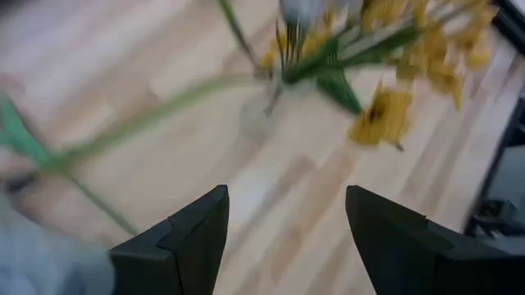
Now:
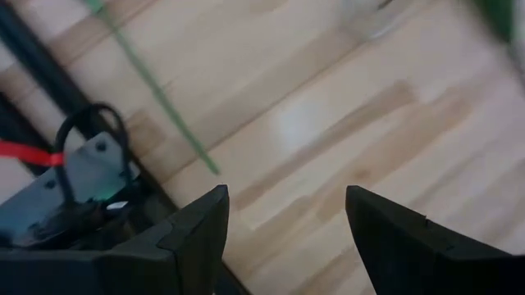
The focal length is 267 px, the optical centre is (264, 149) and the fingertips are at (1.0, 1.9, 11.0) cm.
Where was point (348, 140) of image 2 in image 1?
[275, 210]
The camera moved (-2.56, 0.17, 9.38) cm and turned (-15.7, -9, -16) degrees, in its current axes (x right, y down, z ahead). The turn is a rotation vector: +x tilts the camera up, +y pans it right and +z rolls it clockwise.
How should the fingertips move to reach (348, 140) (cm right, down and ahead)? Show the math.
In image 1: (275, 210)
Lens distortion: small
With the camera's turn undone = (275, 210) rotated by (15.7, 9, 16) degrees = (309, 143)
Shift in x = 309 - 348 = -39 px
Pixels from centre = 309 - 264 = 45 px
Depth = (focal length × move right - pixels from centre × move ahead) / shift = (267 × (-2.56) - 45 × 9.38) / (-39) = (-683.52 - 422.1) / (-39) = -1105.62 / (-39) = 28.3 cm
Right of the camera = (x - centre x) × depth / focal length = (348 - 264) × 28.3 / 267 = 8.9 cm
Down from the camera = (y - centre y) × depth / focal length = (140 - 149) × 28.3 / 267 = -1.0 cm
Offset = (right, down, depth) - fingertips = (8.9, -1.0, 28.3) - (1.0, 1.9, 11.0) = (7.9, -2.9, 17.3) cm
Between the fingers? no
